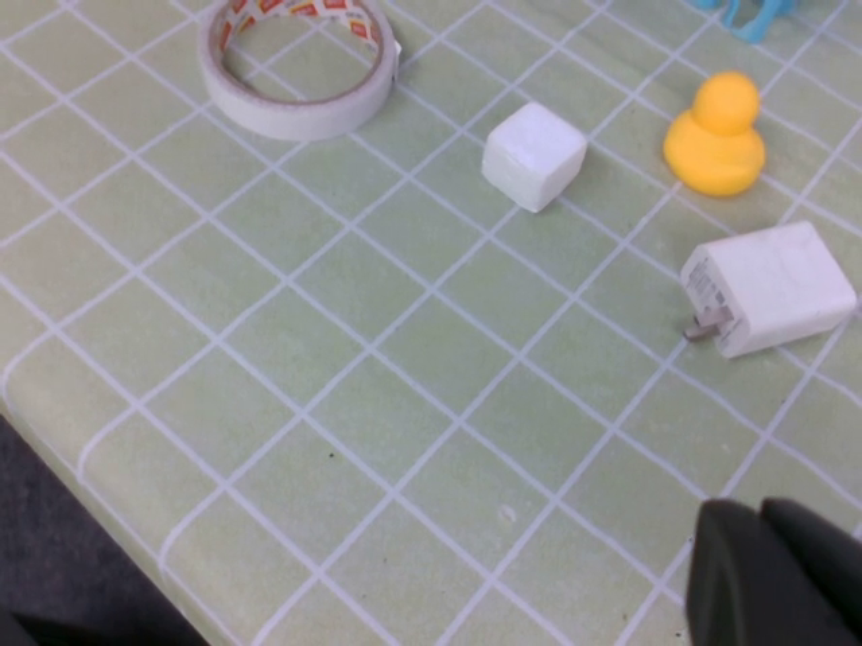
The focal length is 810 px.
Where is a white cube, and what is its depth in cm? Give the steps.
Position in the image: (535, 155)
Edges: (503, 193), (561, 117)
Span in pixels = sqrt((561 - 503)^2 + (193 - 117)^2) = 96 px
Physical span: about 4.4 cm
Distance = focal length * physical span / span in pixels = 810 * 4.4 / 96 = 37.1 cm
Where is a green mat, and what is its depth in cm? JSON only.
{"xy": [403, 349], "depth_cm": 35.0}
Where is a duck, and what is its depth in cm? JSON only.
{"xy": [715, 133], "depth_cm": 38.6}
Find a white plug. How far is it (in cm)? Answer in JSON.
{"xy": [768, 288], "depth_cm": 34.2}
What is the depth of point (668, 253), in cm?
38.4
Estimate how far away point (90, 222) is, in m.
0.369
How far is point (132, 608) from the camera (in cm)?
99.2
